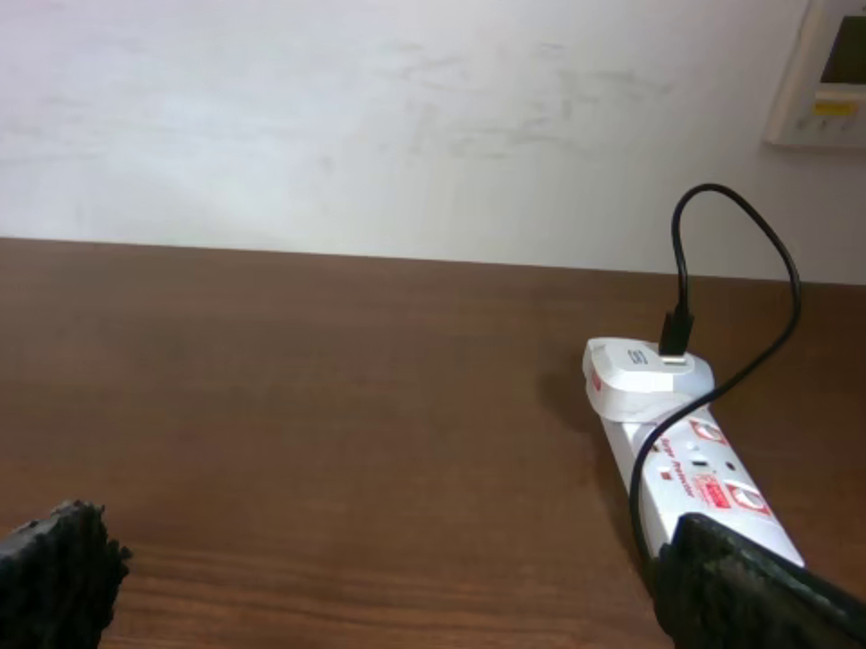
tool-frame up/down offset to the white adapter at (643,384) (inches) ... 4.1 down
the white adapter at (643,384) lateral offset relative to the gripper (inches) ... 5.8 right
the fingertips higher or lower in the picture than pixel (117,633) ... higher
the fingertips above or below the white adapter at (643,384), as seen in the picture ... below
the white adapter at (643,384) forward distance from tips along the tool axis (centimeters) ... 22.7
